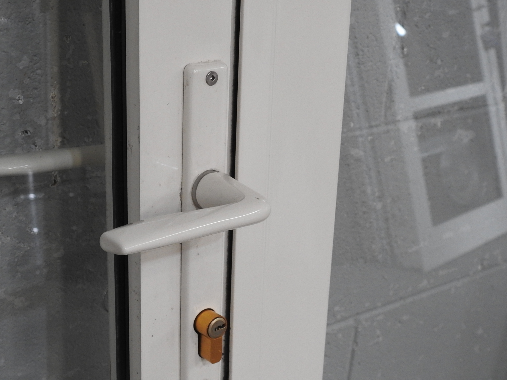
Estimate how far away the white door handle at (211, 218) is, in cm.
51.2
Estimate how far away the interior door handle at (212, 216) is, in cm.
51.2
